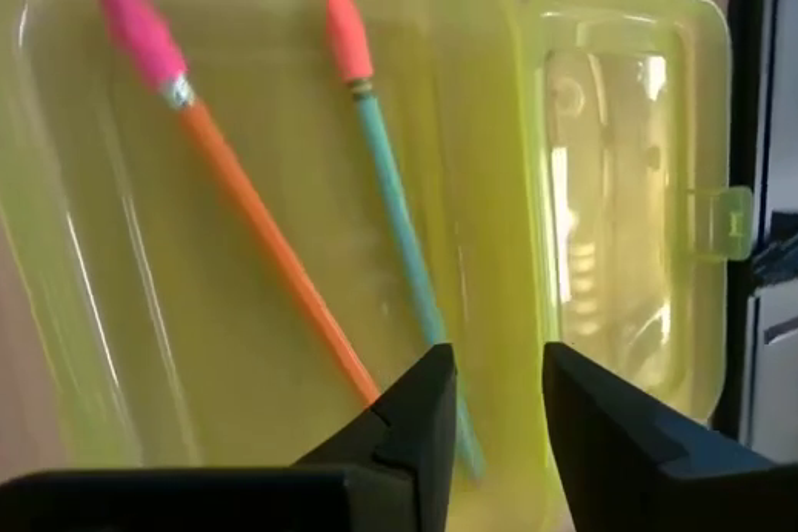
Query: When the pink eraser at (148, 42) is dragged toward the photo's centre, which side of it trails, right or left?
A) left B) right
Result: A
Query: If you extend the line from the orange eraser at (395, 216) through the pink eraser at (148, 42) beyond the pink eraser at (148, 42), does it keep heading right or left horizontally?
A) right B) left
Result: B
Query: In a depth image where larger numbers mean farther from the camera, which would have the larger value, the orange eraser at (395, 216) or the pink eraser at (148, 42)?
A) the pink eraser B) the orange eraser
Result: B
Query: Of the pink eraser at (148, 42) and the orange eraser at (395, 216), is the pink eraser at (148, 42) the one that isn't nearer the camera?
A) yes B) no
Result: B
